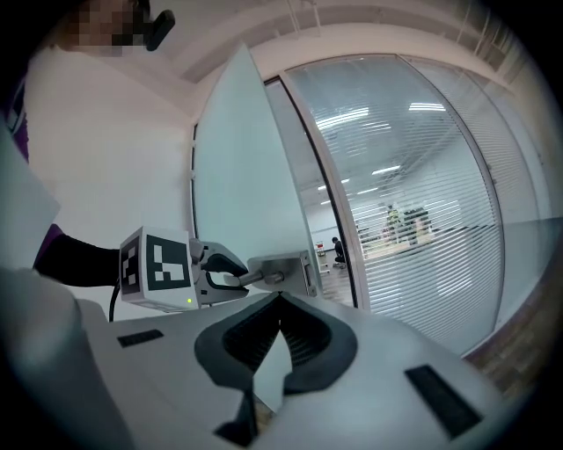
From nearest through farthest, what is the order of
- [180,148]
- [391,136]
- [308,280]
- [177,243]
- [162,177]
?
[177,243]
[308,280]
[391,136]
[162,177]
[180,148]

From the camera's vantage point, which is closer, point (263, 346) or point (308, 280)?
point (263, 346)

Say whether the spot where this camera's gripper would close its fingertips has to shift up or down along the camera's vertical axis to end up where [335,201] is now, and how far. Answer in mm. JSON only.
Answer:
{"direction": "up", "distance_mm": 158}

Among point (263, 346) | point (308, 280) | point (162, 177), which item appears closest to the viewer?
point (263, 346)

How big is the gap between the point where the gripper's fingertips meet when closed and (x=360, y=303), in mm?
562

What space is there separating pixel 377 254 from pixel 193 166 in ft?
4.180

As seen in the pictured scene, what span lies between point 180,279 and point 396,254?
68.2cm

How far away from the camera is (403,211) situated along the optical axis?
1.488 feet

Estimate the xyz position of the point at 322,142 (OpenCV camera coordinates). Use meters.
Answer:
(0.195, -0.404, 0.563)

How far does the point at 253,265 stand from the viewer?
0.873ft

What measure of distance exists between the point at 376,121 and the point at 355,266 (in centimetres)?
73.8

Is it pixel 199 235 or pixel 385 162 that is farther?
pixel 199 235

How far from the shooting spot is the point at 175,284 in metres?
0.100

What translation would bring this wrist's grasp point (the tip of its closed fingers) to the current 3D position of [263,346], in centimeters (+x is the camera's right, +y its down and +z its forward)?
(-0.7, 4.0, -2.5)

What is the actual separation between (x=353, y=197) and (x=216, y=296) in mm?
579

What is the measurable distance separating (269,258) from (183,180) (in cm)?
101.6

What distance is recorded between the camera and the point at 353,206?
1.704ft

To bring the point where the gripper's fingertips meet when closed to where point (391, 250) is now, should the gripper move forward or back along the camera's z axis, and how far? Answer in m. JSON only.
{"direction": "forward", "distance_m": 0.355}

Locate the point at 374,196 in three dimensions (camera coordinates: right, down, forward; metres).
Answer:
(0.396, -0.129, 0.496)

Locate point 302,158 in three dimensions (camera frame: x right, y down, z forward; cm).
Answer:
(10.3, -34.7, 63.0)

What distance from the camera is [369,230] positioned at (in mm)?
498

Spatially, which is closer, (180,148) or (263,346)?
(263,346)

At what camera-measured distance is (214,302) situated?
0.534ft

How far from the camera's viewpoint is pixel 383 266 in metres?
0.468

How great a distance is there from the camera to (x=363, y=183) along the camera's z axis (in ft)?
1.674

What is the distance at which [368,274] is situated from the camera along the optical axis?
0.483m

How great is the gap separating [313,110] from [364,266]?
0.848 metres
